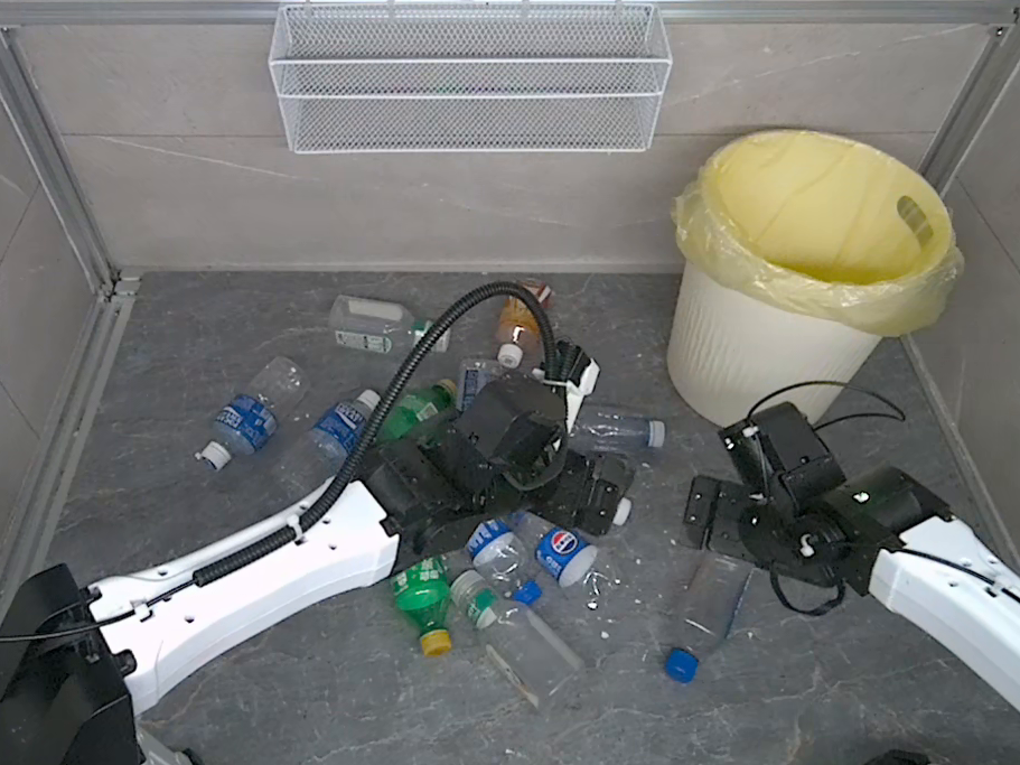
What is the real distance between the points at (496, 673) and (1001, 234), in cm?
82.6
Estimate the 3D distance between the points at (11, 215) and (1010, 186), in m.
1.256
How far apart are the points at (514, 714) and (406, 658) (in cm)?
12.5
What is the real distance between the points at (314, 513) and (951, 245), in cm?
72.2
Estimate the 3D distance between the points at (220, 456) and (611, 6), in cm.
69.6
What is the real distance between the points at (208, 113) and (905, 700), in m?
1.053
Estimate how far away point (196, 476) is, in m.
1.010
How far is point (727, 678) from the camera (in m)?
0.857
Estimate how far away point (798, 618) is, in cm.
89.7
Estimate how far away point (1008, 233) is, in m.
1.003
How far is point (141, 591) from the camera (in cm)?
45.3
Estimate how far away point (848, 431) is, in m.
1.058
